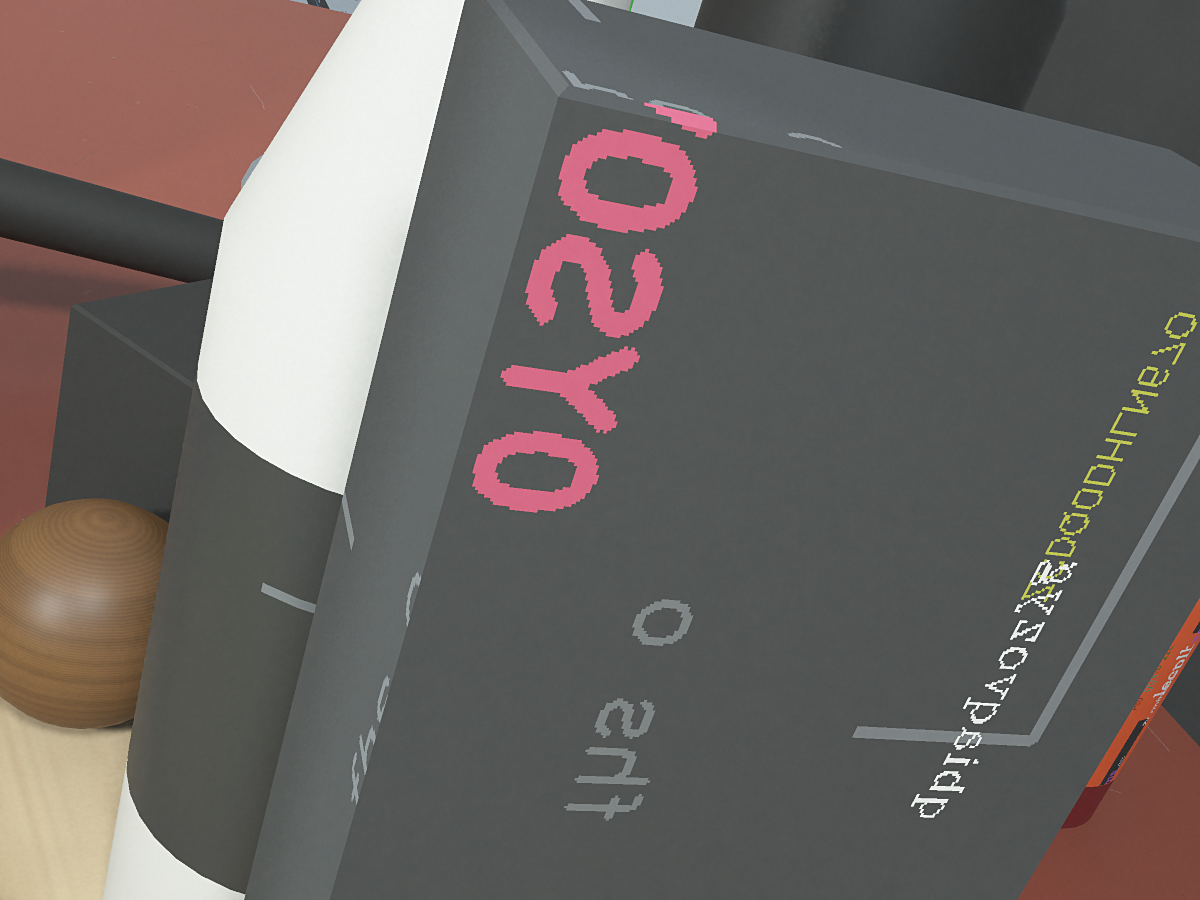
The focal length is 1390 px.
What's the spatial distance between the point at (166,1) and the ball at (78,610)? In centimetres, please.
62.9 centimeters

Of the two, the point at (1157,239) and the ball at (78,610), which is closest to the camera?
The point at (1157,239)

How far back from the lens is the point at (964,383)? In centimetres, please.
12.4 centimeters

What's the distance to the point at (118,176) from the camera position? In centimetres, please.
55.8 centimeters

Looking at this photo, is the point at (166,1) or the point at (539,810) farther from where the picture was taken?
The point at (166,1)

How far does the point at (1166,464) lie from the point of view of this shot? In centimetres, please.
13.6 centimeters

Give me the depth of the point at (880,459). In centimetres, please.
12.6 centimeters

